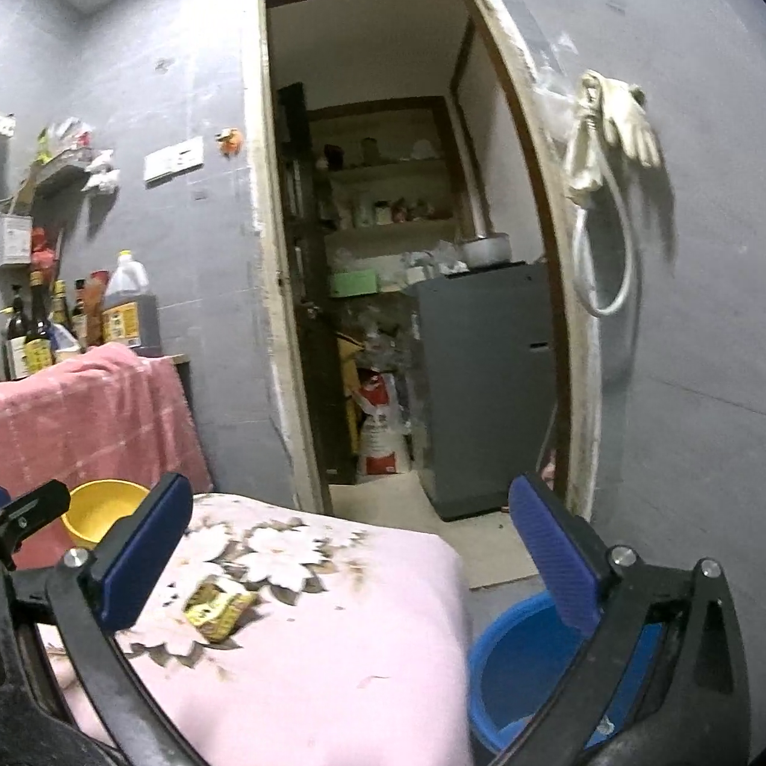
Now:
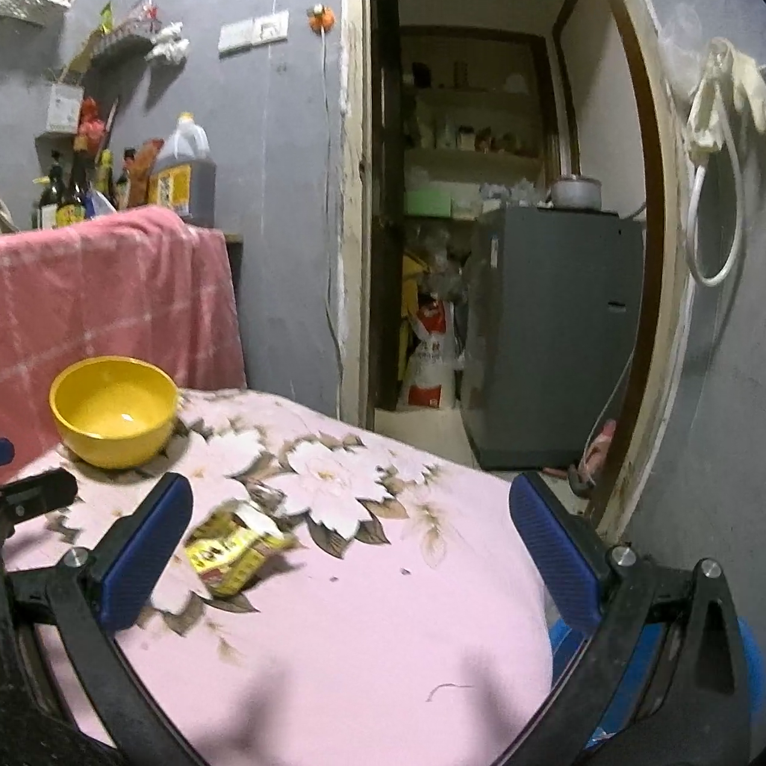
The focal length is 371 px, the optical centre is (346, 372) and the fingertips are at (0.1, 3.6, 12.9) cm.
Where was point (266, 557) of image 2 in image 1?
[241, 610]
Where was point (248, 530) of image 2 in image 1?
[226, 593]
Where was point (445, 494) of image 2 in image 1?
[368, 551]
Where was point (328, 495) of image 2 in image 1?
[280, 564]
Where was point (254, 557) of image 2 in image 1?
[232, 610]
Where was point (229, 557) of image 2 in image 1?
[216, 613]
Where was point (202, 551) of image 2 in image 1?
[196, 612]
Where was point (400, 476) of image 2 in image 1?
[332, 543]
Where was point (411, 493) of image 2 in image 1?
[341, 554]
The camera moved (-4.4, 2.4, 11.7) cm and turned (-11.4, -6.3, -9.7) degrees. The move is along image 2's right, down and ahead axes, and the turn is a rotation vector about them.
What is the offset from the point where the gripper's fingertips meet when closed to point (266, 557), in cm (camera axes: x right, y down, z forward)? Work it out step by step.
Match in image 1: (241, 610)
Lens distortion: too large to triangulate
Depth by eye ≈ 22.3 cm
Right of the camera ≈ -5.4 cm
Down from the camera ≈ 12.5 cm
Offset = (right, down, depth) − fingertips = (-5.4, 12.5, 22.3) − (0.1, 3.6, 12.9) = (-5.5, 8.9, 9.4) cm
Between the fingers? no
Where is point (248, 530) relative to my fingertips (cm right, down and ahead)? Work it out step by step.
Match in image 1: (226, 593)
Lens distortion: too large to triangulate
Depth by eye ≈ 23.0 cm
Right of the camera ≈ -6.7 cm
Down from the camera ≈ 10.7 cm
Offset = (right, down, depth) − fingertips = (-6.7, 10.7, 23.0) − (0.1, 3.6, 12.9) = (-6.8, 7.1, 10.1) cm
Between the fingers? no
